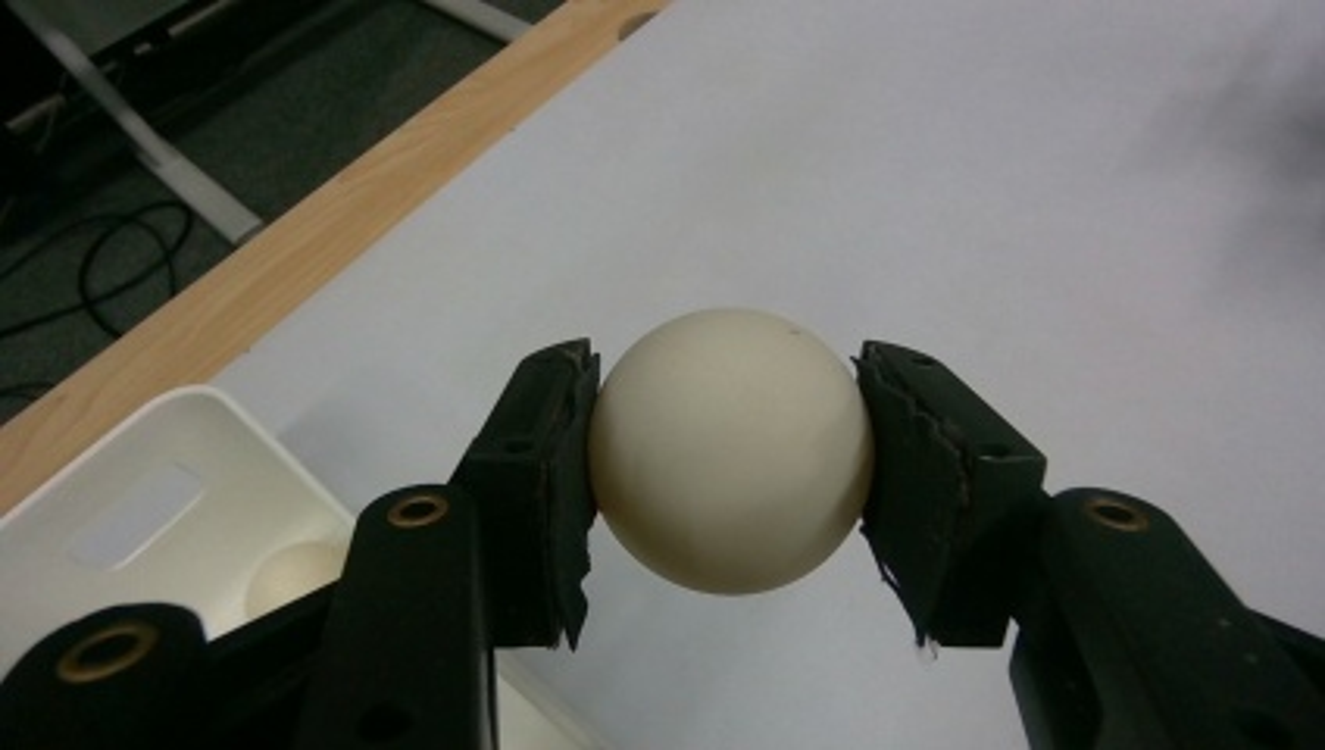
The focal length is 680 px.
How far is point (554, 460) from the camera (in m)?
0.078
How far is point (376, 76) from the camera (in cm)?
158.9
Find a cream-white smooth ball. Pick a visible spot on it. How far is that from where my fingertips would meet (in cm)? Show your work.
Where the fingertips would meet: pixel (720, 420), depth ≈ 11.4 cm
Cream-white smooth ball: pixel (729, 426), depth ≈ 8.6 cm
Ahead = object depth - fingertip depth = 8.6 - 11.4 = -2.8 cm
Right of the fingertips ≈ -0.1 cm
Down from the fingertips ≈ -0.1 cm
Distance = sqrt(ahead^2 + right^2 + down^2) = sqrt((-2.8)^2 + (-0.1)^2 + (-0.1)^2) = 2.8 cm
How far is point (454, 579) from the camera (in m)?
0.062
